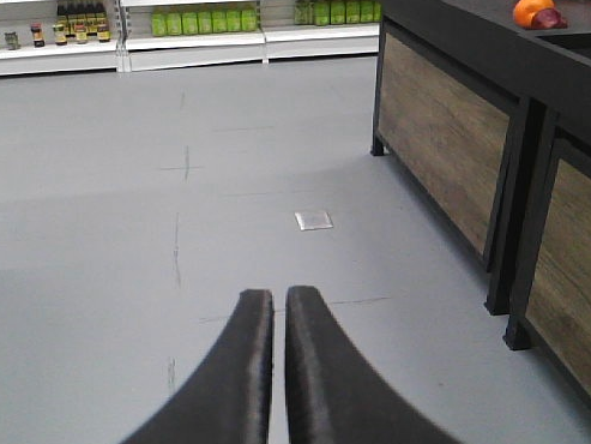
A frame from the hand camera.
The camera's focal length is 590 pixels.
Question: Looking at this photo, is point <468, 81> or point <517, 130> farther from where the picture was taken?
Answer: Probably point <468, 81>.

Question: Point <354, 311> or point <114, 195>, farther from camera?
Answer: Point <114, 195> is the farther one.

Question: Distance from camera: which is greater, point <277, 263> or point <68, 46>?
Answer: Point <68, 46> is deeper.

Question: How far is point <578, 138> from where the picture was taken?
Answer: 1.17 m.

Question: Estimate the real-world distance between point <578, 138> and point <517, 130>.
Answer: Roughly 0.20 m.

